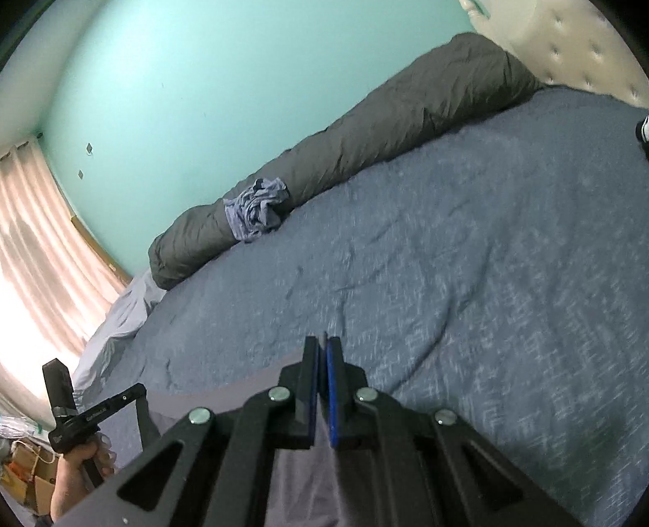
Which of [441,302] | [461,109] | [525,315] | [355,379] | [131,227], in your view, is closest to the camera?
[355,379]

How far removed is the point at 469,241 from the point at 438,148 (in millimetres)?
432

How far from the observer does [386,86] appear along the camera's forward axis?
2.251 feet

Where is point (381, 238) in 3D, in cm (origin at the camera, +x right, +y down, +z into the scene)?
(9.3, -4.1, 40.7)

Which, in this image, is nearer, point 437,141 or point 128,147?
point 437,141

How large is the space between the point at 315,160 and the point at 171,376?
71.4 cm

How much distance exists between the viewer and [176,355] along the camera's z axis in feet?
1.648

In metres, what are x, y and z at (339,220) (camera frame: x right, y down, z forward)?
(0.035, -0.099, 0.575)

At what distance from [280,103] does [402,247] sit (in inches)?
35.84

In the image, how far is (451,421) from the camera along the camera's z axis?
0.201 ft

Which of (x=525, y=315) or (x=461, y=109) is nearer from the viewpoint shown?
(x=525, y=315)

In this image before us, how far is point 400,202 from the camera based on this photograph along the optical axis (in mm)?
471

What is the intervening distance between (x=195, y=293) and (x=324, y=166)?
60.3 centimetres

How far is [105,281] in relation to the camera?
1472 mm

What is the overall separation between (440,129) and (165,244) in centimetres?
120.4

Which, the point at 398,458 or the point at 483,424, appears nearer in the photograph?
the point at 398,458

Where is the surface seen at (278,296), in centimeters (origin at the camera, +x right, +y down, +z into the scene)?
(-8.3, 5.8, 44.8)

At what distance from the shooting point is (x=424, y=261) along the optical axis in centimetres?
30.1

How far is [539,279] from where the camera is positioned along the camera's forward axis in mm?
177

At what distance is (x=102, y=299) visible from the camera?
139.7cm

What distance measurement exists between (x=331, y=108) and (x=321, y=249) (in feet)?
2.376

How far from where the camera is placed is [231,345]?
40.2 centimetres

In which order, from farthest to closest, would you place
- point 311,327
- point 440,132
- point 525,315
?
point 440,132 > point 311,327 > point 525,315
